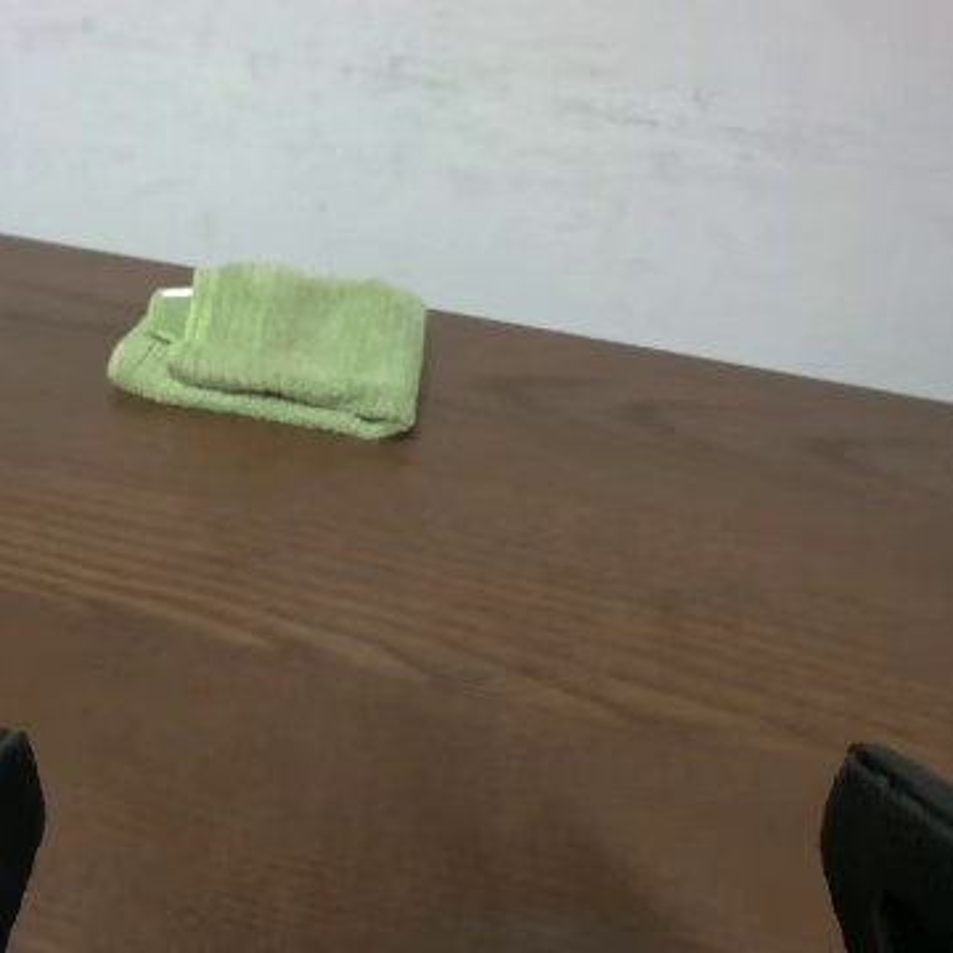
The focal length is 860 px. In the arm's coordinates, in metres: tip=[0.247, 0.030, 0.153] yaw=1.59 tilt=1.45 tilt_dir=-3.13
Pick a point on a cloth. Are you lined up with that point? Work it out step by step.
Cloth: at (289, 345)
Going straight down, the gripper lands: below the image
Gap right in the image ≈ -0.064 m
Gap up in the image ≈ 0.382 m
Image right, in the arm's axes = (cos(yaw), sin(yaw)) = (cos(1.59), sin(1.59)) = (-0.019, 1.000)
Image up, in the arm's axes = (-sin(yaw), cos(yaw)) = (-1.000, -0.019)
Move = gap right × image right + gap up × image up = -0.064 × (-0.019, 1.000) + 0.382 × (-1.000, -0.019) = (-0.381, -0.071) m
New position = tip + move = (0.247, 0.030) + (-0.381, -0.071) = (-0.134, -0.041) m
Distance to move = √((-0.381)² + (-0.071)²) = 0.388 m
Lined up (within 0.02 m)? 0.388 ≥ 0.02, so no
